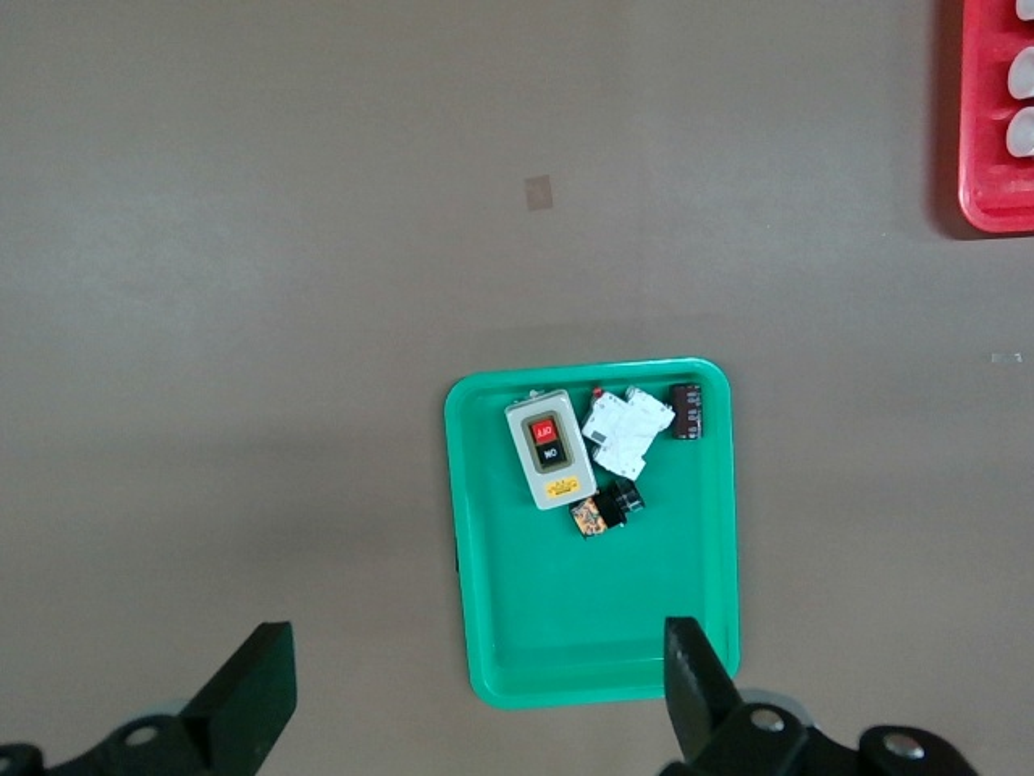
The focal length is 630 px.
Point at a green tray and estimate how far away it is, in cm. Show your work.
Position in the image: (582, 616)
Edges: (584, 363), (610, 700)
Size in the image = √((610 - 584)² + (700 - 363)²) = 338 px
Actual size ≈ 33.4 cm
Depth = focal length × actual size / size in the image = 630 × 33.4 / 338 = 62.3 cm
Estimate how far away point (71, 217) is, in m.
0.578
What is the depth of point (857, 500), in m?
0.616
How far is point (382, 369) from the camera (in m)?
0.598
